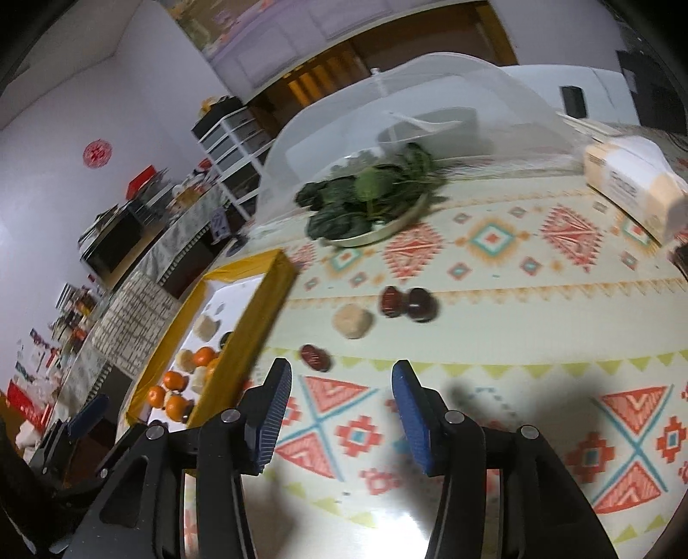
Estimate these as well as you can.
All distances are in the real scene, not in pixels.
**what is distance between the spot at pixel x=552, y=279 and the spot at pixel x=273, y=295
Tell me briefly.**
It comes to 0.310 meters.

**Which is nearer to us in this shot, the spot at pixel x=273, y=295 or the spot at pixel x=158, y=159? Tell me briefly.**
The spot at pixel x=273, y=295.

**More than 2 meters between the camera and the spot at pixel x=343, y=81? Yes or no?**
No

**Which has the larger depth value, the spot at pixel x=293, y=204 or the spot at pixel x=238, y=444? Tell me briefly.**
Looks like the spot at pixel x=293, y=204.

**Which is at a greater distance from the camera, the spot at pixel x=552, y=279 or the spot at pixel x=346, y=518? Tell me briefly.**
The spot at pixel x=552, y=279 is the more distant one.

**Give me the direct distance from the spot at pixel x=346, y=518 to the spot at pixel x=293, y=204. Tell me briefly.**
It's about 0.554 meters.

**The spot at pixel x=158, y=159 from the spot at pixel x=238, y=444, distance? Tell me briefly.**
Roughly 2.352 meters in a straight line.

